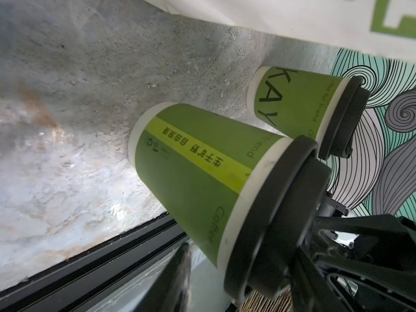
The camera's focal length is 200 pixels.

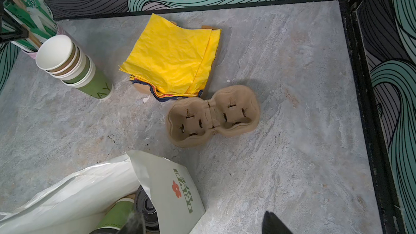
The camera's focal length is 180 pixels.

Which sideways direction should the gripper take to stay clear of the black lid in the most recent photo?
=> right
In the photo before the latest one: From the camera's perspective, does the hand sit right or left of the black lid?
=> left
